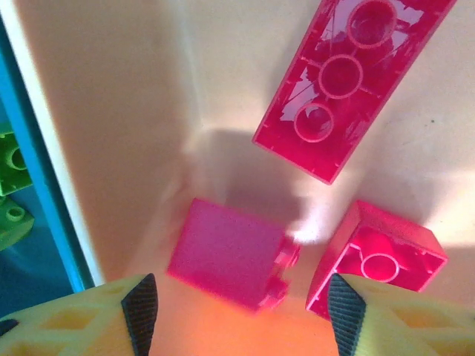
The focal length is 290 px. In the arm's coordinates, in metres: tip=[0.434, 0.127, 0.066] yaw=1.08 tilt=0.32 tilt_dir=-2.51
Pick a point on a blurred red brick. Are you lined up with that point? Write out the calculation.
Blurred red brick: at (229, 256)
Going straight down, the gripper lands at: (258, 254)
Error right in the picture ~ -0.011 m
Error up in the picture ~ -0.003 m
Picture right, in the arm's axes = (cos(yaw), sin(yaw)) = (cos(1.08), sin(1.08)) = (0.471, 0.882)
Picture up, in the arm's axes = (-sin(yaw), cos(yaw)) = (-0.882, 0.471)
Move = error right * picture right + error up * picture up = -0.011 * (0.471, 0.882) + (-0.003) * (-0.882, 0.471) = (-0.003, -0.011) m
New position = tip + move = (0.434, 0.127) + (-0.003, -0.011) = (0.431, 0.116) m
Distance to move = sqrt((-0.003)**2 + (-0.011)**2) = 0.011 m
Lined up (within 0.02 m)? 0.011 < 0.02, so yes
